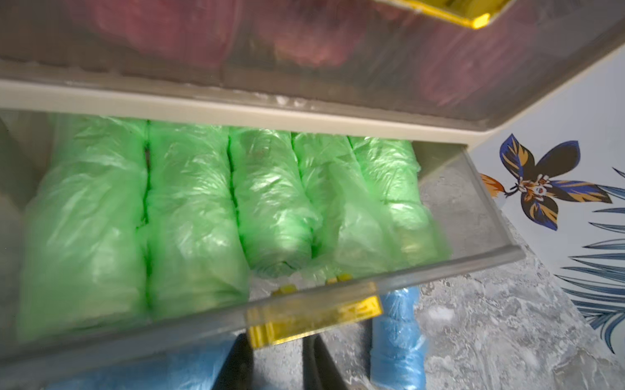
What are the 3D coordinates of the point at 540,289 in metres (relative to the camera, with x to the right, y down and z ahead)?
(0.275, 0.109, 0.381)

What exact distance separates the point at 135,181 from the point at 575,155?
0.516 m

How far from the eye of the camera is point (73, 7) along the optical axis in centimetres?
5.6

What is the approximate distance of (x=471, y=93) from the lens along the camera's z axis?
120mm

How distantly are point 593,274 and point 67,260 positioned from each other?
23.23 inches

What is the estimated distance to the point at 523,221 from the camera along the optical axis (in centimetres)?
48.0

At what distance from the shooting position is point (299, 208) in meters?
0.108

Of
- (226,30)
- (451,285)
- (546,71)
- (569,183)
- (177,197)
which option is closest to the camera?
(226,30)

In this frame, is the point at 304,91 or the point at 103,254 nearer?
the point at 103,254

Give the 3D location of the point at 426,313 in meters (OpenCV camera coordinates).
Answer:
(0.107, 0.107, 0.286)

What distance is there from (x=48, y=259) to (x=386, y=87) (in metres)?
0.120

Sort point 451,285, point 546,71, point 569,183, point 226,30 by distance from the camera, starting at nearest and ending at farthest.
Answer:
1. point 226,30
2. point 546,71
3. point 451,285
4. point 569,183

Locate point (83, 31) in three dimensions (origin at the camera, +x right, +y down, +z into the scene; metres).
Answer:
(-0.056, -0.037, 0.061)

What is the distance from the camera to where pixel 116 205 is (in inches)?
3.30

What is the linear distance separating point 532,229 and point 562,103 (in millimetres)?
176

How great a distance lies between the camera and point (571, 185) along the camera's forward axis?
0.423 m

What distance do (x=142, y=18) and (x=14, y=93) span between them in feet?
0.130

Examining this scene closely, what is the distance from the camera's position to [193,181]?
0.097 metres

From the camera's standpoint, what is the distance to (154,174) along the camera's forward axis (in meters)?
0.098

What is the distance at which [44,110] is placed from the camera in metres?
0.071

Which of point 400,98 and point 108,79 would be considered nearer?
point 108,79

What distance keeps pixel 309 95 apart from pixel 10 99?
8.8 centimetres
